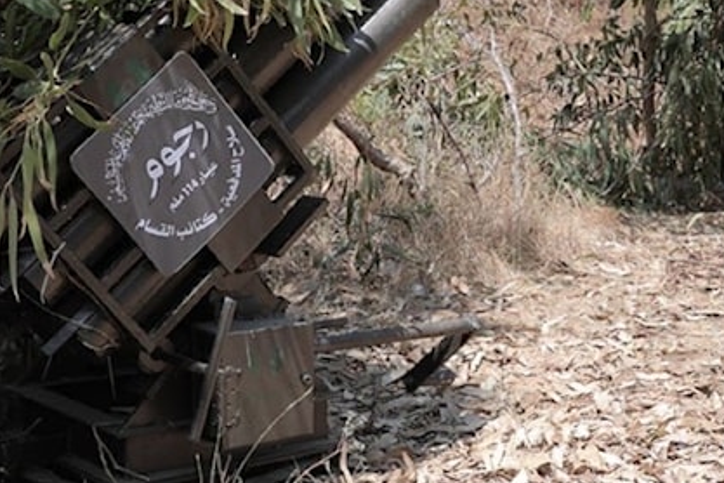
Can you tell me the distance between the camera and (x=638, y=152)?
862cm

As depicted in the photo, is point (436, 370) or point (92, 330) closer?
point (92, 330)

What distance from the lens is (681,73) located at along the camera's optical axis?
321 inches

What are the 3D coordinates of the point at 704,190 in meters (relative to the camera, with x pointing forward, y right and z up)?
(8.52, 2.18, 0.32)

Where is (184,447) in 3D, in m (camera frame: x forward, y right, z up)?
(3.96, -0.49, -0.57)

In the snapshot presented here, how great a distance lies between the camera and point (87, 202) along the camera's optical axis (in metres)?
3.60

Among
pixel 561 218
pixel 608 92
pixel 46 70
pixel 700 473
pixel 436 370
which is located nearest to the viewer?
pixel 46 70

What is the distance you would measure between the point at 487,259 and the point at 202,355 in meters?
2.98

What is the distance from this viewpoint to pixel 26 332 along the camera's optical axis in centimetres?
429

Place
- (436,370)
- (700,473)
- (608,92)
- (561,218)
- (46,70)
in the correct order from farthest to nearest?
(608,92) > (561,218) > (436,370) > (700,473) > (46,70)

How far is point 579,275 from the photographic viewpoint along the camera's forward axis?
268 inches

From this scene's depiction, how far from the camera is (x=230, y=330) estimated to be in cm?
385

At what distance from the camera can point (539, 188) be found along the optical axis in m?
7.57

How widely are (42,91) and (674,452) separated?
2.35 meters

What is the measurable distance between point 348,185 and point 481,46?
177cm

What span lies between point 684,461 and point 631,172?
4.22 m

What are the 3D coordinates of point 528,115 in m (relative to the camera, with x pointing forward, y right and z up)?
(9.08, 1.11, 0.84)

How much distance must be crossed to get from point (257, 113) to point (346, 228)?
9.49 feet

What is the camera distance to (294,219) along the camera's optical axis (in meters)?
4.08

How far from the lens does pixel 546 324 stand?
19.8 feet

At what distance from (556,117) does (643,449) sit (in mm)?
4389

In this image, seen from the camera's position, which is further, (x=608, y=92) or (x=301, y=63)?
(x=608, y=92)

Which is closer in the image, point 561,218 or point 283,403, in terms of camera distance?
point 283,403
